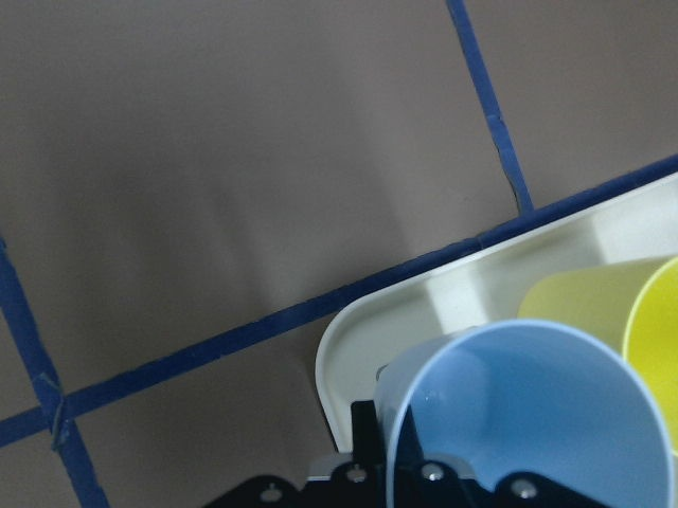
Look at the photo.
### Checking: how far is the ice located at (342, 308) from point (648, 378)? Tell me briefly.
I can't spot any ice.

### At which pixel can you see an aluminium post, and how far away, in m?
I don't see the aluminium post anywhere in the frame.

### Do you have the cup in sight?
yes

